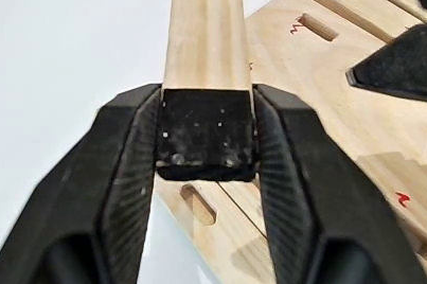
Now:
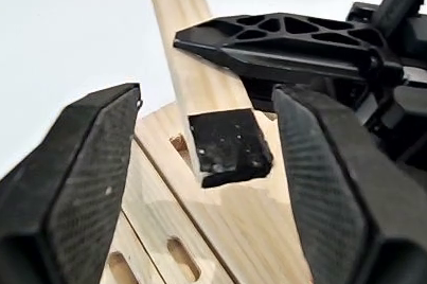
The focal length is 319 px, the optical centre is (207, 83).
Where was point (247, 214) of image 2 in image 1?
hidden
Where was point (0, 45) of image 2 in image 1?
[44, 13]
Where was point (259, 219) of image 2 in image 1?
hidden
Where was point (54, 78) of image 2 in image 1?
[100, 36]
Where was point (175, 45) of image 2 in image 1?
moved
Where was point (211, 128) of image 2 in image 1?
moved
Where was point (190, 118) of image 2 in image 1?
moved
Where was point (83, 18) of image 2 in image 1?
out of view
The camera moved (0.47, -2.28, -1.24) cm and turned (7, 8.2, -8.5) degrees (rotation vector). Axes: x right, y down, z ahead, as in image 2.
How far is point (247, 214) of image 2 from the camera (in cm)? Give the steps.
Same point in image 1: hidden, so can't triangulate
Depth by eye ~ 23.5 cm
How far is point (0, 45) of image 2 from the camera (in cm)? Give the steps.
Same point in image 1: (44, 13)
Lens distortion: small
Corrected for the turn = (44, 13) rotated by (-7, -8.2, 8.5) degrees = (-3, 21)
Parallax in y = 21 - 45 = -24 px
Pixels from centre = 21 - 83 = -62 px
Depth = (focal length * move down - pixels from centre * move ahead) / parallax = (319 * (-2.28) - (-62) * (-1.24)) / (-24) = (-727.32 - 76.88) / (-24) = -804.2 / (-24) = 33.5 cm
